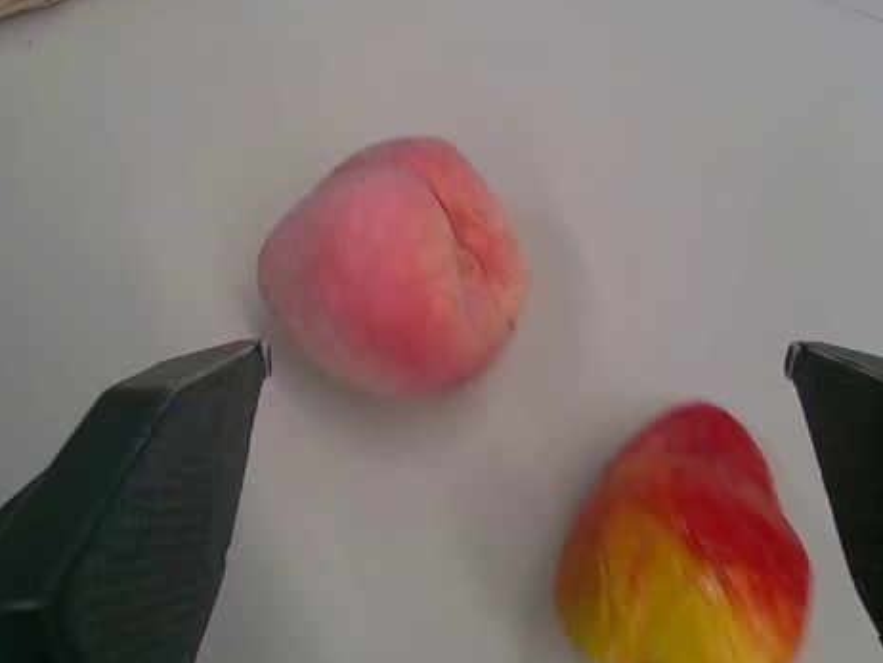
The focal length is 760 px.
**To pick up the peach at pixel (392, 276), how wide is it across?**
60 millimetres

**Find the depth of the peach at pixel (392, 276).**
165 millimetres

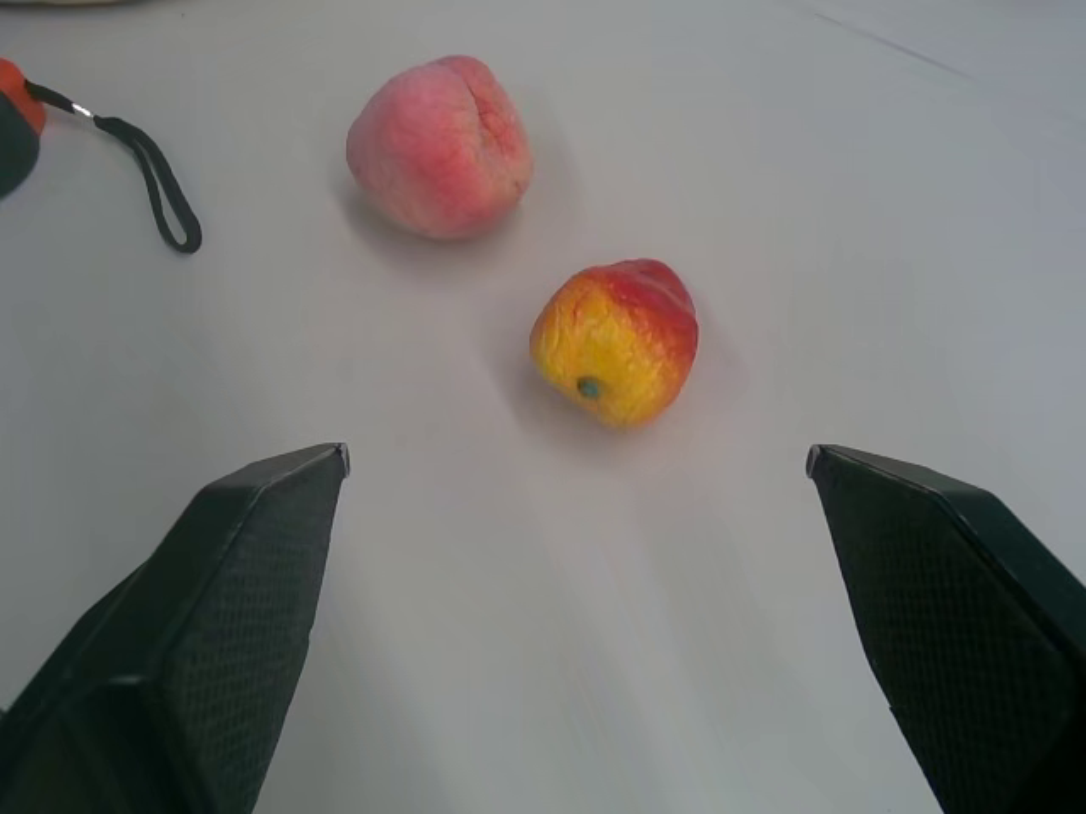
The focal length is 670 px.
**Find the depth of the peach at pixel (438, 153).**
230 millimetres

